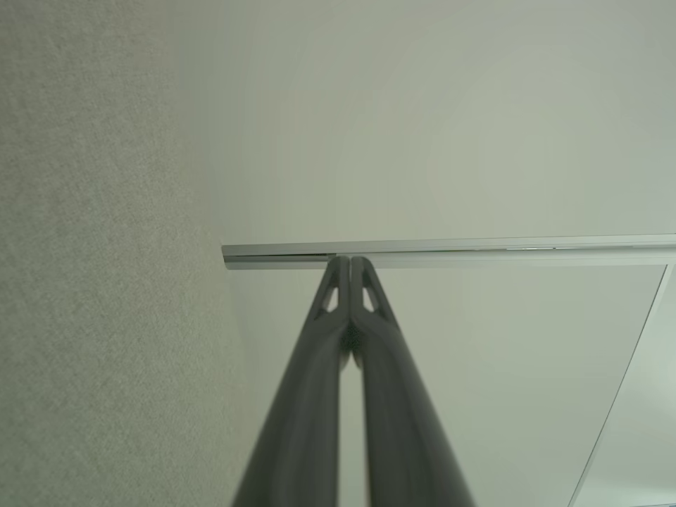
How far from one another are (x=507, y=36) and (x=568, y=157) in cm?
25.3

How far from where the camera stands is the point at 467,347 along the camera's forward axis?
0.850 m

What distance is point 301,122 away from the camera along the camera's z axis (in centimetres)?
63.4

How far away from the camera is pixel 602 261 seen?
28.25 inches

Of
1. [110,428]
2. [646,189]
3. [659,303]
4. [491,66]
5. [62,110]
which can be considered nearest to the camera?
[62,110]

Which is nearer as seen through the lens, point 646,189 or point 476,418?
point 646,189

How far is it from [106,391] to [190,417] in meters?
0.118

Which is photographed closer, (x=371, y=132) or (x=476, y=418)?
(x=371, y=132)

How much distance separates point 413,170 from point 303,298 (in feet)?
1.247

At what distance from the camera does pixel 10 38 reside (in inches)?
6.18

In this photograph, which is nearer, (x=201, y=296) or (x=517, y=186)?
(x=201, y=296)

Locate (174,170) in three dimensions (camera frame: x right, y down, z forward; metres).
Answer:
(-0.144, -0.074, 0.311)

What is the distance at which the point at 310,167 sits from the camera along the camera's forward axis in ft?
2.201

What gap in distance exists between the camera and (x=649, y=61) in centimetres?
53.9

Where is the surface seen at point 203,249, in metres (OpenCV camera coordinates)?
(-0.139, -0.005, 0.368)

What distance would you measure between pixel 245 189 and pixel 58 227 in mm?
530

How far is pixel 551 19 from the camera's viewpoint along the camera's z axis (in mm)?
526

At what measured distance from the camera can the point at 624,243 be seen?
69.6 cm

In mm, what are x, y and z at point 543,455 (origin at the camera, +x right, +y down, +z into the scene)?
(615, 606, 1004)

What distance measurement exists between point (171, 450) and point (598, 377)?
101.8 cm

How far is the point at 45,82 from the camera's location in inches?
6.96

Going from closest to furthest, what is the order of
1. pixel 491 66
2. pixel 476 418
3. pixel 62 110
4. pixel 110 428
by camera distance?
1. pixel 62 110
2. pixel 110 428
3. pixel 491 66
4. pixel 476 418

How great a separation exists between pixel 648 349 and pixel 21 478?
1.110 m
